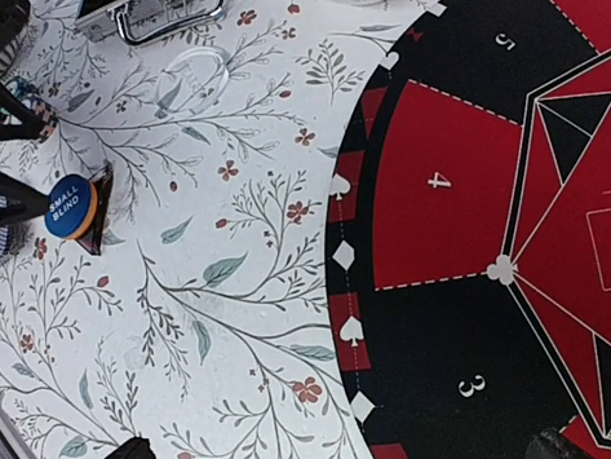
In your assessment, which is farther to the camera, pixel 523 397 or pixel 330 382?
pixel 330 382

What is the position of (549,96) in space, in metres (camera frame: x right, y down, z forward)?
(0.151, -0.084, 0.237)

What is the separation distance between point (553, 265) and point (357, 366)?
12.0cm

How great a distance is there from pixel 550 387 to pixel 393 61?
0.721 feet

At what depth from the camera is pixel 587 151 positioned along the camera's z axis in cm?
22.1

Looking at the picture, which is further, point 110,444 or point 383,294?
point 110,444

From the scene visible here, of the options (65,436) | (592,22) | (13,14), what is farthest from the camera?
(65,436)

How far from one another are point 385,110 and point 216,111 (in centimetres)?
11.9

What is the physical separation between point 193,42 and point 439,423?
32.6 centimetres

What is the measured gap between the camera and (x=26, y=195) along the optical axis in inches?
9.22

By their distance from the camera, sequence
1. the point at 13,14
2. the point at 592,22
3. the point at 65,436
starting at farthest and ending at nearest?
the point at 65,436 > the point at 592,22 > the point at 13,14

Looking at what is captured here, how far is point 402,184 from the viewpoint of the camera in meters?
0.247

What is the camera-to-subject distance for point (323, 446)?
0.721ft

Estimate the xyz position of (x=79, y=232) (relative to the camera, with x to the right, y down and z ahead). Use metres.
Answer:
(-0.163, 0.001, 0.290)

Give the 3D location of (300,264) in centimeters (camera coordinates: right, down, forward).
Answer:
(-0.3, 2.0, 25.3)

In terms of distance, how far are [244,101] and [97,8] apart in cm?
19.1

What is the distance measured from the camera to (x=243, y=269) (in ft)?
0.859

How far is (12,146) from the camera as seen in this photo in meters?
0.368

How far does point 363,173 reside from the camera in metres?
0.255

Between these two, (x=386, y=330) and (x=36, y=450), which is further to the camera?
(x=36, y=450)

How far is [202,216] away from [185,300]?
0.055 metres

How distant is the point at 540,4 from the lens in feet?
0.840

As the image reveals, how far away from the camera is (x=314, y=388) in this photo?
0.231 meters
